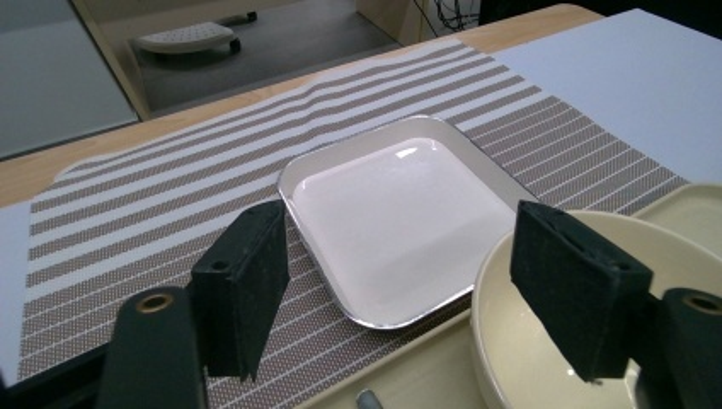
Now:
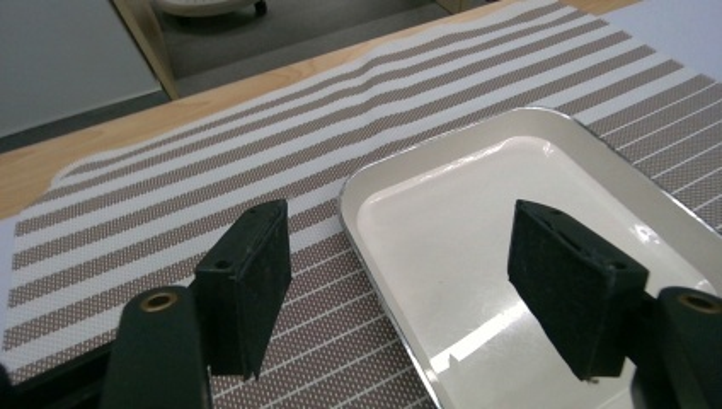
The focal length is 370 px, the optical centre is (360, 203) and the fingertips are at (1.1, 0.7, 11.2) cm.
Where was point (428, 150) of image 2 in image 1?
[346, 146]
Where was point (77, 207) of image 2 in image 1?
[79, 192]
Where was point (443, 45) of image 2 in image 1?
[371, 74]
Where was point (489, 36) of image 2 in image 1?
[406, 68]
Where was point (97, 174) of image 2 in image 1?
[94, 170]
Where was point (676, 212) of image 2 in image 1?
[515, 187]
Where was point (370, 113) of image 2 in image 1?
[309, 123]
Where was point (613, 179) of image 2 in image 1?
[476, 166]
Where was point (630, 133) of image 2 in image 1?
[495, 136]
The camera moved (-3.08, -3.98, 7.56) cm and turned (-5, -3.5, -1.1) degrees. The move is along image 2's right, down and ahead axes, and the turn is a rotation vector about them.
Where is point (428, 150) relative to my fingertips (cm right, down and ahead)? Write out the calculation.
Match in image 1: (346, 146)
Lens distortion: small
Corrected for the turn = (346, 146) rotated by (5, 3.5, 1.1) degrees = (370, 112)
Disparity in x = 370 - 428 = -58 px
Pixels from centre = 370 - 360 = 10 px
Depth = (focal length * move right - pixels from centre * move ahead) / disparity = (370 * (-3.08) - 10 * 7.56) / (-58) = (-1139.6 - 75.6) / (-58) = -1215.2 / (-58) = 21.0 cm
Right of the camera = (x - centre x) * depth / focal length = (428 - 360) * 21.0 / 370 = 3.9 cm
Down from the camera = (y - centre y) * depth / focal length = (150 - 203) * 21.0 / 370 = -3.0 cm
Offset = (right, down, depth) - fingertips = (3.9, -3.0, 21.0) - (1.1, 0.7, 11.2) = (2.8, -3.7, 9.8) cm
Between the fingers? no
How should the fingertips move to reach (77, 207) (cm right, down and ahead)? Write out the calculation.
Match in image 1: (79, 192)
Lens distortion: small
Corrected for the turn = (79, 192) rotated by (5, 3.5, 1.1) degrees = (112, 156)
Disparity in y = 156 - 207 = -51 px
Pixels from centre = 156 - 203 = -47 px
Depth = (focal length * move down - pixels from centre * move ahead) / disparity = (370 * (-3.98) - (-47) * 7.56) / (-51) = (-1472.6 - (-355.32)) / (-51) = -1117.28 / (-51) = 21.9 cm
Right of the camera: about -16.9 cm
Down from the camera: about 0.2 cm
Offset = (right, down, depth) - fingertips = (-16.9, 0.2, 21.9) - (1.1, 0.7, 11.2) = (-18.0, -0.5, 10.7) cm
Between the fingers? no
